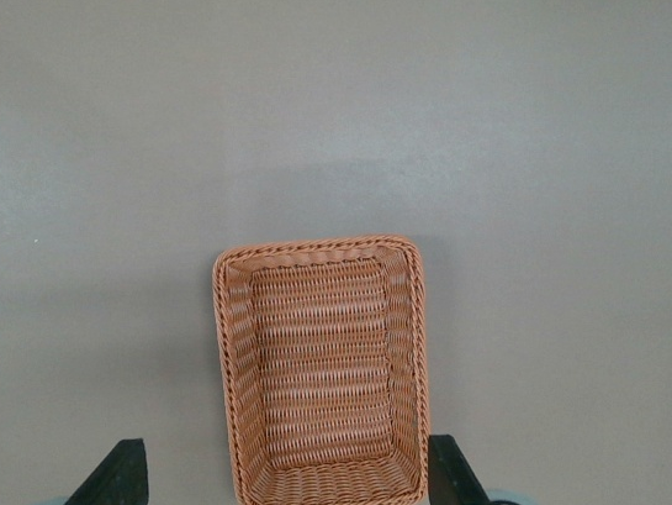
- What depth does the camera see the basket seen at x=322, y=374 at, in cm?
- The depth is 61.4 centimeters.
- does the camera sit more than 99 centimeters from point x=132, y=420
- No
- What's the depth of point x=491, y=188 in this frame, in cm?
- 61.0 centimeters from the camera.
- Please give distance of the basket seen at x=322, y=374 from point x=132, y=420. Use cm.
- Estimated: 26.0 centimeters.
- How much farther off is point x=354, y=400 than point x=78, y=494, in cm?
- 50.7 centimeters, approximately.
- how far is it point x=354, y=400 to point x=78, y=494
Use cm.
- 53.1 centimeters
